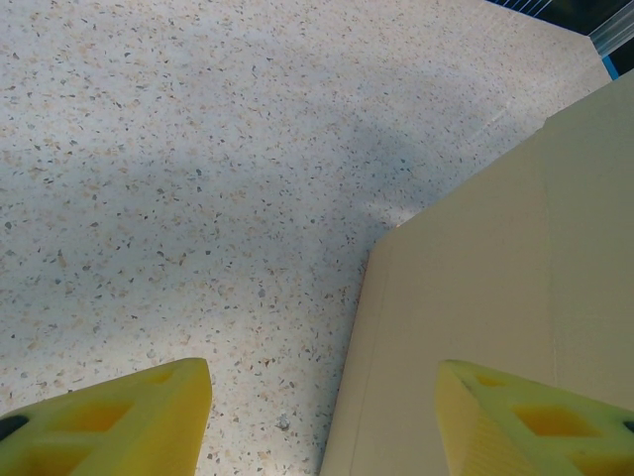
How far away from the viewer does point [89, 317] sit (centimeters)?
Maybe 18.6 centimeters.
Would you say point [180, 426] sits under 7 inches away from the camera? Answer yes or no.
yes
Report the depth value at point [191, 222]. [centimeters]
Somewhere near 22.5 centimeters.
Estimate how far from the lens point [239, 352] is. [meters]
0.210 meters from the camera.
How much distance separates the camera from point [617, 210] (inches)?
Depth: 4.0 inches.
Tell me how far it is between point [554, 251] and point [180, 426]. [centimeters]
Somewhere around 11.1 centimeters.
